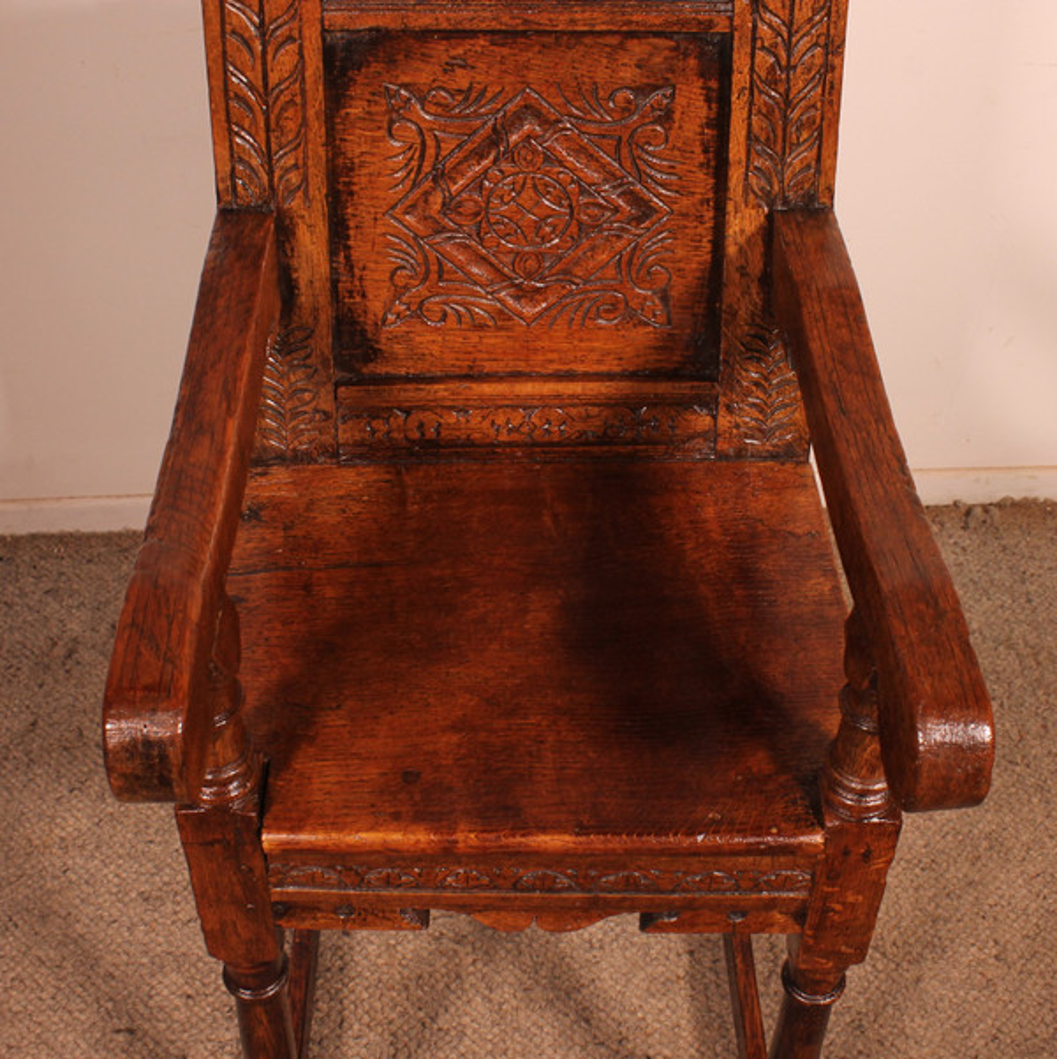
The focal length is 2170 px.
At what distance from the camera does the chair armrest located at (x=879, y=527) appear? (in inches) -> 64.9 inches.
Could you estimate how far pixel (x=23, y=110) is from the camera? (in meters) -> 2.460 meters.
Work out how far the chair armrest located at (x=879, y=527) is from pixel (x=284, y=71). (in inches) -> 26.4 inches.
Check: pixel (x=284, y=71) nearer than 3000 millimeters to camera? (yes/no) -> Yes.
